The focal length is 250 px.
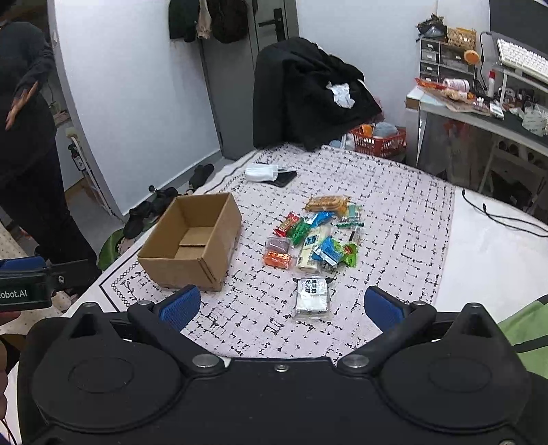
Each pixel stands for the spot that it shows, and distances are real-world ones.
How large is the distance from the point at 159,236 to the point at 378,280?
0.446m

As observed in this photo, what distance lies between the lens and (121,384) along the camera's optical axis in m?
0.040

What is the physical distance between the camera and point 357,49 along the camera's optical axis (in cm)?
89.9

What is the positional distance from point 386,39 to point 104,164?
1.562m

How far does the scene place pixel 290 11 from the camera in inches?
36.47

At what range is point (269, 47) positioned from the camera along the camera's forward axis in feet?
2.383

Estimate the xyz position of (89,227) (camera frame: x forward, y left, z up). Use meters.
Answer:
(1.479, 1.393, -0.012)

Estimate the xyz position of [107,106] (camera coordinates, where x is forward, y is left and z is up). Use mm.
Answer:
(1063, 965, 662)

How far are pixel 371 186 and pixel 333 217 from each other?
0.535ft

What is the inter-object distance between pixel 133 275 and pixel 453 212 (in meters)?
0.781

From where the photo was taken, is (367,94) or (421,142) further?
(421,142)

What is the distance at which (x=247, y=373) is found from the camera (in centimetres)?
5.3

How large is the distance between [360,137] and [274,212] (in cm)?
38.9

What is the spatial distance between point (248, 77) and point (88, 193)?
5.578ft

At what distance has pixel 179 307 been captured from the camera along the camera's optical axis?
0.105 meters

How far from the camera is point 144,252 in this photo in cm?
44.8

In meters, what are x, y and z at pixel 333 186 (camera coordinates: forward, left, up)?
(0.661, -0.137, 0.103)

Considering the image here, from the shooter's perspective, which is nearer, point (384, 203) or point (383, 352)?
point (383, 352)

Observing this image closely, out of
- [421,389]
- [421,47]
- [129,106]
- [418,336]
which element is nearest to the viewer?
[421,389]

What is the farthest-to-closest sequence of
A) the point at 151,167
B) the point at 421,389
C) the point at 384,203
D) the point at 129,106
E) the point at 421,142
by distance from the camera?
the point at 151,167 → the point at 129,106 → the point at 421,142 → the point at 384,203 → the point at 421,389

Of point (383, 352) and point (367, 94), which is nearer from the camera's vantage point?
point (383, 352)

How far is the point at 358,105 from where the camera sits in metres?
0.836

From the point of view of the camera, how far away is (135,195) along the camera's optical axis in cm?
142.2
